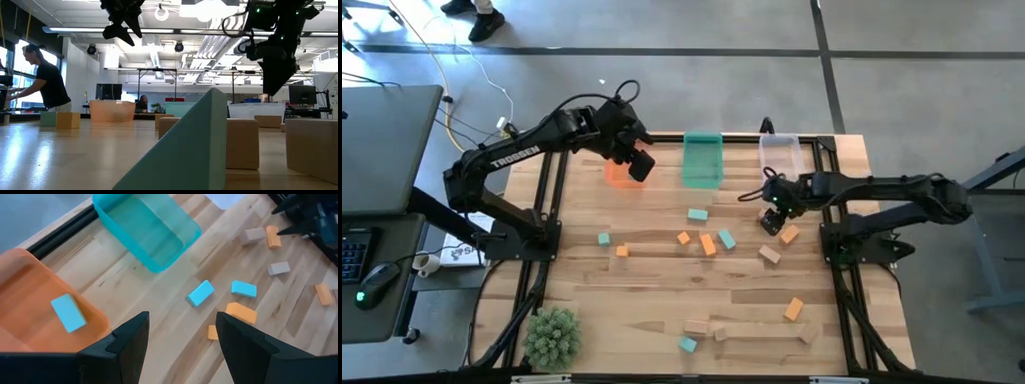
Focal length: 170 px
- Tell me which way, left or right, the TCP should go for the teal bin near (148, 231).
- left
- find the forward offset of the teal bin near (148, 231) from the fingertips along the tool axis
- 0.31 m
